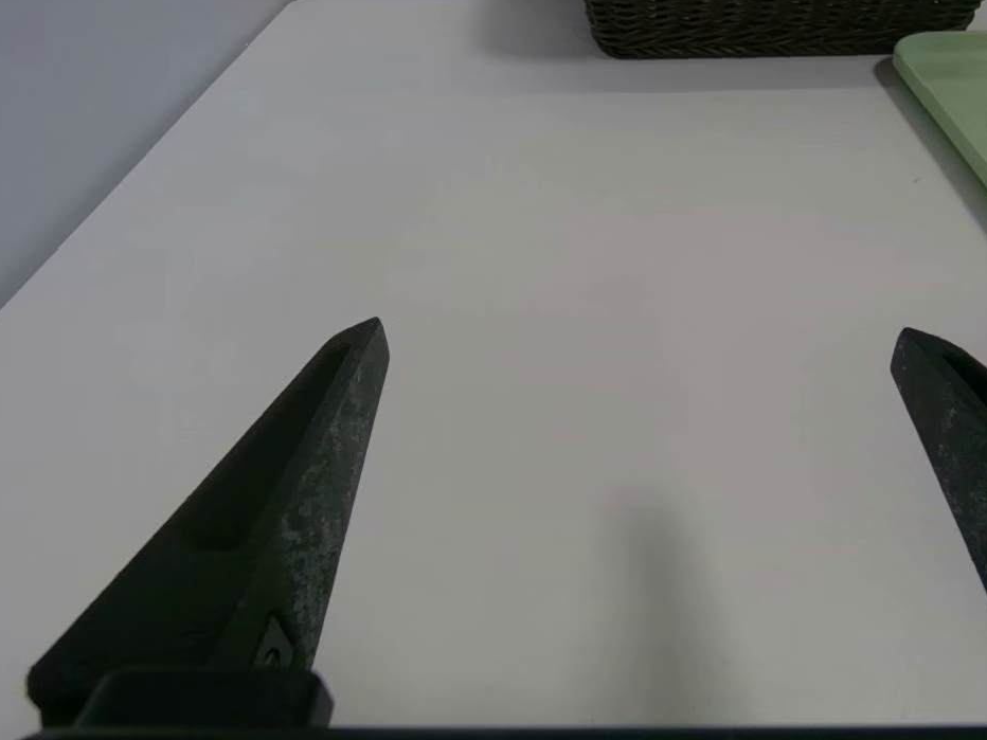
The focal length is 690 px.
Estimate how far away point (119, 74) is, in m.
0.368
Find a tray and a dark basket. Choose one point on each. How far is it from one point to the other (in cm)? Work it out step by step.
Tray: pixel (970, 71), depth: about 40.3 cm
Dark basket: pixel (659, 16), depth: about 41.0 cm
Gap across the image: about 18.8 cm
Depth gap = 41.0 - 40.3 = 0.7 cm
Distance = sqrt(gap across the image^2 + depth gap^2) = sqrt(18.8^2 + 0.7^2) = 18.8 cm
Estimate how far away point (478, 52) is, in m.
0.454
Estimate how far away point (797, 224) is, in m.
0.302
